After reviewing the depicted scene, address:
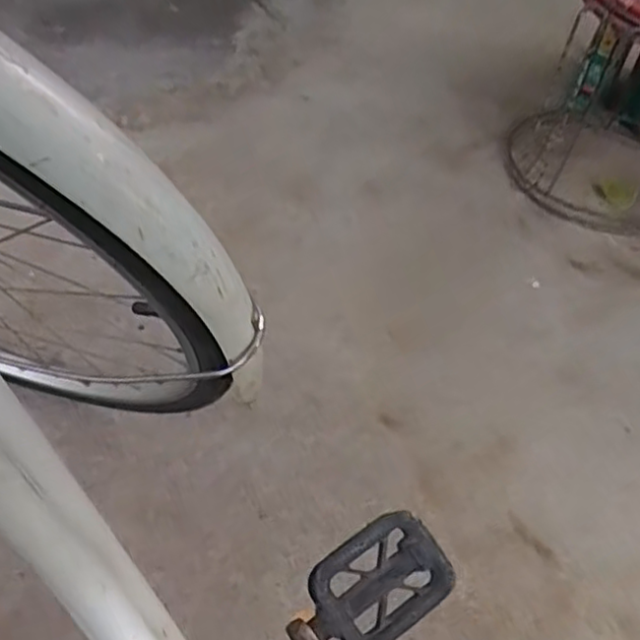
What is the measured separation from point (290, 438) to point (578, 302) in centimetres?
49.4

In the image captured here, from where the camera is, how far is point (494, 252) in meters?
1.084

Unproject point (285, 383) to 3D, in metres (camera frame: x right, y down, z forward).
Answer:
(-0.043, 0.081, 0.841)

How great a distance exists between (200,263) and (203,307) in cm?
2.7

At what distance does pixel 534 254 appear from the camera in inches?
42.52

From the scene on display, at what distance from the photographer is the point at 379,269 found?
1020mm

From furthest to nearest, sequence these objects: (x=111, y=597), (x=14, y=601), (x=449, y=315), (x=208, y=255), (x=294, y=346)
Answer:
(x=449, y=315)
(x=294, y=346)
(x=14, y=601)
(x=208, y=255)
(x=111, y=597)

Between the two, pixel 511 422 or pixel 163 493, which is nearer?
pixel 163 493

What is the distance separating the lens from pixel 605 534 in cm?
74.7

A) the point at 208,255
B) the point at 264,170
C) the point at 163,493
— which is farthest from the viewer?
the point at 264,170

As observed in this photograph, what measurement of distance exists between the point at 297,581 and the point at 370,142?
81.4 centimetres

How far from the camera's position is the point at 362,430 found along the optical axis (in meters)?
0.820

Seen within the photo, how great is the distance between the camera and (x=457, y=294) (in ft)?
3.328

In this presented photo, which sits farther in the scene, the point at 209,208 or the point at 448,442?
the point at 209,208

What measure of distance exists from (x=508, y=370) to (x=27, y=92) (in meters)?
0.715

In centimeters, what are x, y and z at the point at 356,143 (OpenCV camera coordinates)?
(6.1, -29.1, 126.0)

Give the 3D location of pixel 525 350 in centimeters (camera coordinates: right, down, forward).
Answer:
(27.6, 4.6, 94.6)

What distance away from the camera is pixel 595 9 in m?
1.041

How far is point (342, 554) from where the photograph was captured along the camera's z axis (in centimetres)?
43.6

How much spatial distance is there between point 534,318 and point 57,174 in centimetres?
78.3

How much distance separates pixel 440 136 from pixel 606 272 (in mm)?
392

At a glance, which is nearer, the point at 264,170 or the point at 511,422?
the point at 511,422

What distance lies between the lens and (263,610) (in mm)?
649
